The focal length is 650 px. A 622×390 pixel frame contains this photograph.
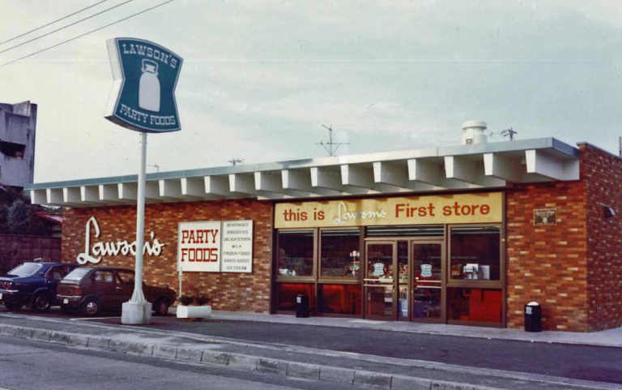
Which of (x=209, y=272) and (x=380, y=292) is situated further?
(x=209, y=272)

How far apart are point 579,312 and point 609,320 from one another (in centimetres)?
181

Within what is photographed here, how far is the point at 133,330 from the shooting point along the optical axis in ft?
47.3

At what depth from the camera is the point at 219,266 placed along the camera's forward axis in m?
21.9

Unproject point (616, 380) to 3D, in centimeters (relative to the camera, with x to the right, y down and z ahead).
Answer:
(434, 264, 927)

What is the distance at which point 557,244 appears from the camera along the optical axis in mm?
15641

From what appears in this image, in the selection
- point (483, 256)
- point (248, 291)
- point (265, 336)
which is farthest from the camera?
point (248, 291)

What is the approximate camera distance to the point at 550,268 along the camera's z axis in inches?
618

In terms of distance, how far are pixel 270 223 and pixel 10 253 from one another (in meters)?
13.5

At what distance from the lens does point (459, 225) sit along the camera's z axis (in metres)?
17.2

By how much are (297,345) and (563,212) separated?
7.36 meters

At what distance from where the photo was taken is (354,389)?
8.90 metres

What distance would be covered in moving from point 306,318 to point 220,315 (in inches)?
117

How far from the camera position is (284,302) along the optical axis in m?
20.5

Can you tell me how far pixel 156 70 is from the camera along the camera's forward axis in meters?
16.9

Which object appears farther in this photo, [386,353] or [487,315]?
[487,315]

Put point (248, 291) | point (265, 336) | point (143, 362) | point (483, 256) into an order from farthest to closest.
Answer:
point (248, 291)
point (483, 256)
point (265, 336)
point (143, 362)

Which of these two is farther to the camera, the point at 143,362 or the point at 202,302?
the point at 202,302

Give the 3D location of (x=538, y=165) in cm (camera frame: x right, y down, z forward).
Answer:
(512, -67, 1465)

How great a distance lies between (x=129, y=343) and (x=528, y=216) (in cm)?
986

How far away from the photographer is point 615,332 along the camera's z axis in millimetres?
15570

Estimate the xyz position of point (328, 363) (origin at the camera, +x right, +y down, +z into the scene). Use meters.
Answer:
(0.27, 2.61, 10.11)

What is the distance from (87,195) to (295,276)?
9111mm
